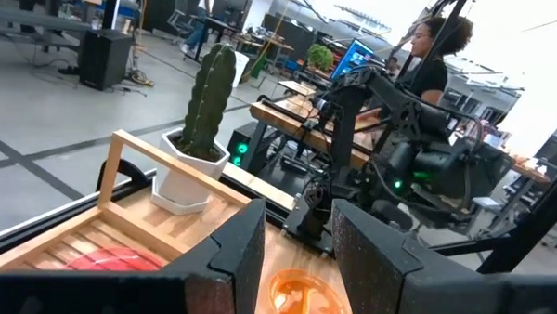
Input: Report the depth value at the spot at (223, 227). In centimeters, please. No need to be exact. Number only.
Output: 8
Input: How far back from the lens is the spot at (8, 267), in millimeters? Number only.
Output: 380
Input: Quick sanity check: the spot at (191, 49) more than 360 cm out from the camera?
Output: Yes
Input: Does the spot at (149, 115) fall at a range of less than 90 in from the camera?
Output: No
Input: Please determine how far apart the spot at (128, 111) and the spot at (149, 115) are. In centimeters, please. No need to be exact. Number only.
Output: 22
